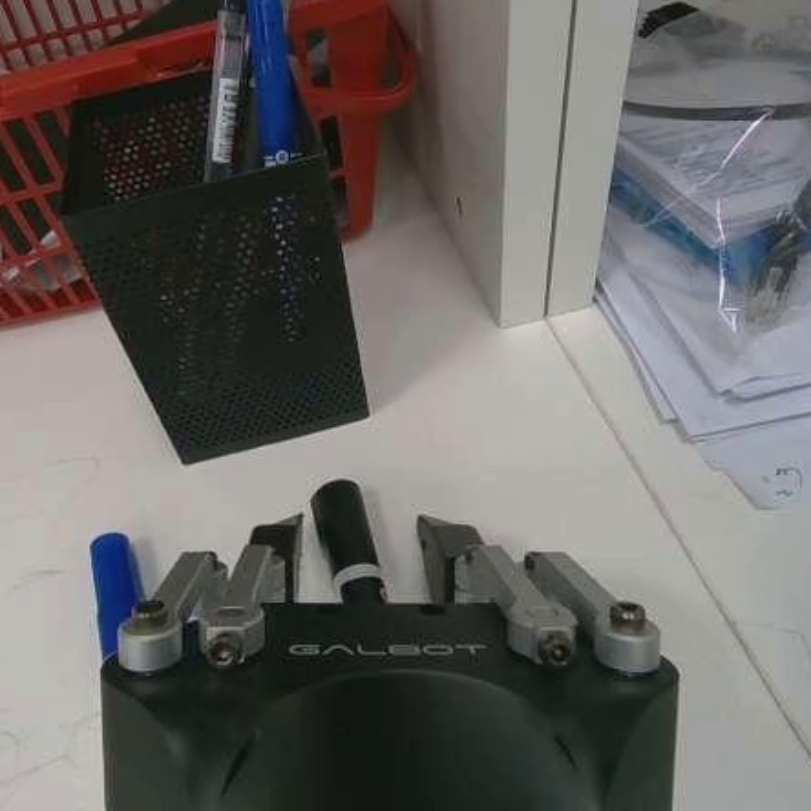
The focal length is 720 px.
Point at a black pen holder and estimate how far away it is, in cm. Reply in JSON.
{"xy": [220, 282], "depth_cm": 20.7}
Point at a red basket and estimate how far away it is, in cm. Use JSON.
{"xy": [33, 6], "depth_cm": 37.2}
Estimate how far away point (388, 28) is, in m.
0.323
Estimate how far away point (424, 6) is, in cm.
27.6
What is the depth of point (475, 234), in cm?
28.1
